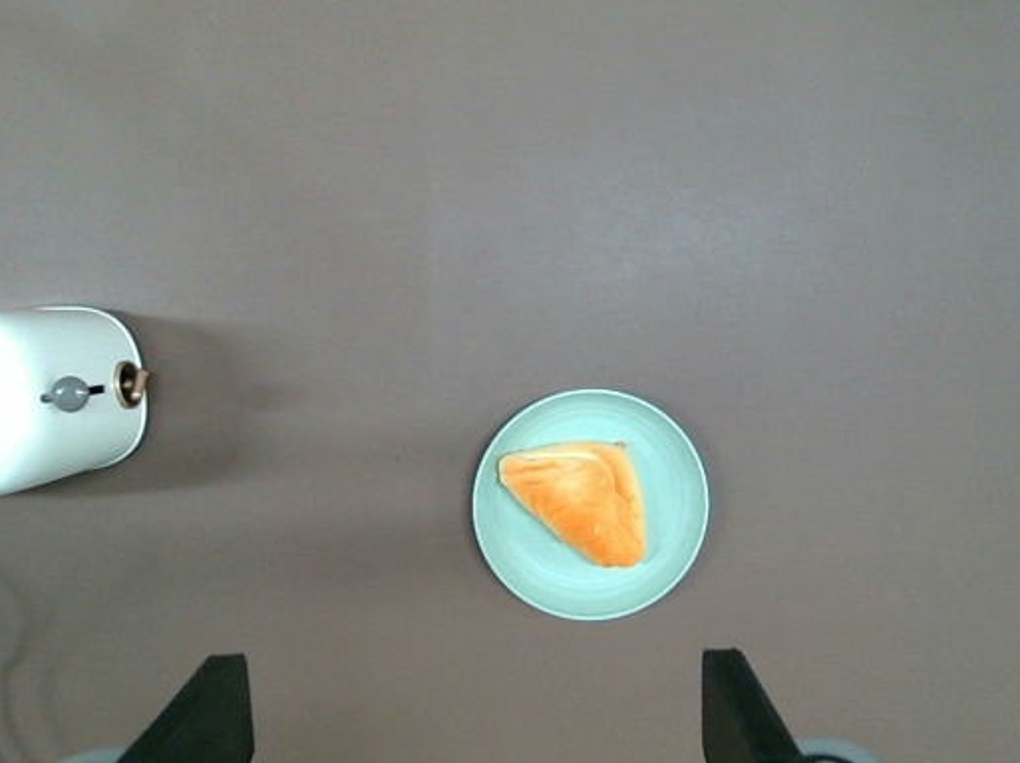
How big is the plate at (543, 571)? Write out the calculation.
Physical size: about 19.9 cm
Edge pixels: (474, 504), (708, 504)
Size in the image = 708 - 474 = 234 px
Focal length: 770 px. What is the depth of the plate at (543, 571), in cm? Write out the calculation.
Depth = focal length * physical size / size in the image = 770 * 19.9 / 234 = 65.5 cm
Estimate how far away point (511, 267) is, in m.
0.651
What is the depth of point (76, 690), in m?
0.677
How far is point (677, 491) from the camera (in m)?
0.655
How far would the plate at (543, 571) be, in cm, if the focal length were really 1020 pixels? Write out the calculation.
Depth = focal length * physical size / size in the image = 1020 * 19.9 / 234 = 86.7 cm
